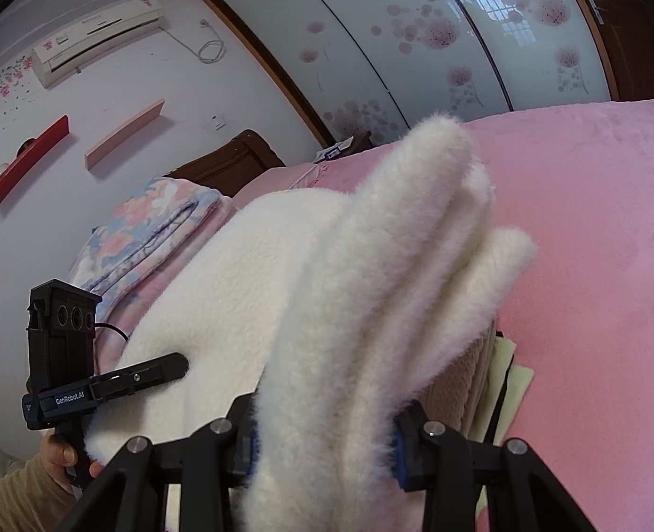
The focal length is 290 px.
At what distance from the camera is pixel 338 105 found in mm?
1826

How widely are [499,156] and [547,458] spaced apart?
0.701 meters

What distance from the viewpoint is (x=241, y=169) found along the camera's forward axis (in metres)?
1.442

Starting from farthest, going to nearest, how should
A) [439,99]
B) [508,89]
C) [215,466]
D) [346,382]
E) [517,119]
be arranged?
[439,99] → [508,89] → [517,119] → [346,382] → [215,466]

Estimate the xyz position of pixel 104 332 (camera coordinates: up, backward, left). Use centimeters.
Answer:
(-13.7, -50.7, 51.5)

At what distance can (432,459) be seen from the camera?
0.062 metres

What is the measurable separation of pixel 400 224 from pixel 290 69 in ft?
7.200

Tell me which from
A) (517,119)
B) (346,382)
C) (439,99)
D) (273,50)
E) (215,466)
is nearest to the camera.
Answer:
(215,466)

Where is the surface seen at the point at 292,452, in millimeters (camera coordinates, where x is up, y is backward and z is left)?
(-53, -70, 10)

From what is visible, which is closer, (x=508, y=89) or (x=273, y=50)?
(x=508, y=89)

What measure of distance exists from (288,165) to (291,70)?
2.505 feet

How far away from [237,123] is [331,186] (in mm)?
913

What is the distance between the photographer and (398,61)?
1.371 m

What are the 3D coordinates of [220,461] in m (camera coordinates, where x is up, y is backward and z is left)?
(-0.051, -0.060, 0.029)

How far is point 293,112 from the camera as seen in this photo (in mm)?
1916

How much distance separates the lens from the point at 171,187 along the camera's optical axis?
2.374ft

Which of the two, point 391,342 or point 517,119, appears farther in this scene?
point 517,119

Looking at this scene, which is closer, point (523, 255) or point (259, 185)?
point (523, 255)

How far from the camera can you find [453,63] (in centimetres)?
121.7

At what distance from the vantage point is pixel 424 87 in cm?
143.3

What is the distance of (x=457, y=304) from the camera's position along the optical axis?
0.094m

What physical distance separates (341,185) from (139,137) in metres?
1.066

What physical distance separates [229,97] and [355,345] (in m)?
1.922
